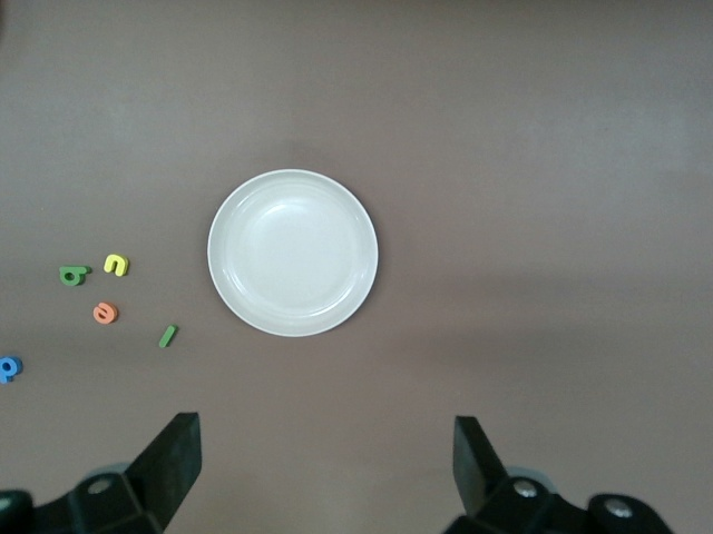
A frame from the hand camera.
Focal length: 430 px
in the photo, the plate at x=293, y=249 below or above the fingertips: Above
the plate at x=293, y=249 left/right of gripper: Left
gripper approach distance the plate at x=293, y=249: 0.369 m
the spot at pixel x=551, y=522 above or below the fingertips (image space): Below
